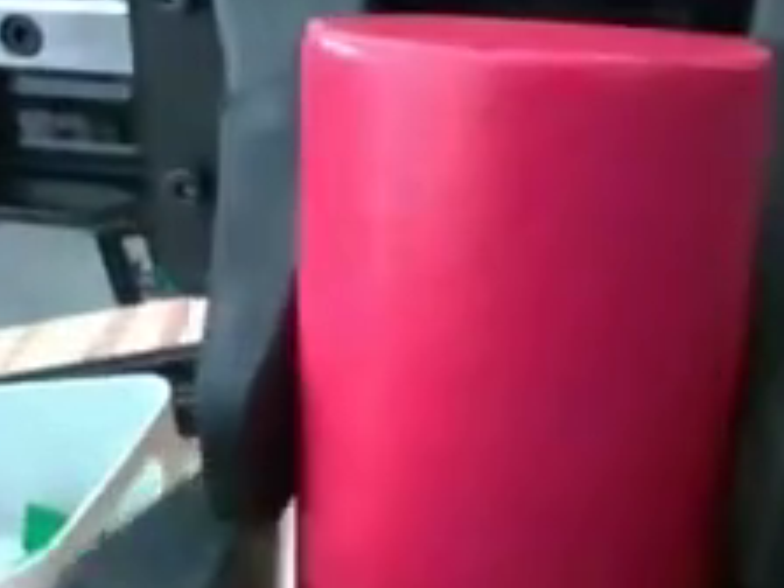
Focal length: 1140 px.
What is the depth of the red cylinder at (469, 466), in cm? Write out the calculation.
Actual span ≈ 2.9 cm
Edges: (297, 462), (728, 474)
Apparent span = √((728 − 297)² + (474 − 462)²) = 431 px
Depth = focal length × actual span / apparent span = 1140 × 2.9 / 431 = 7.7 cm
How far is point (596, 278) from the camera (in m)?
0.068
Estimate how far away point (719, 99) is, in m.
0.068
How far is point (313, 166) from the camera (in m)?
0.077
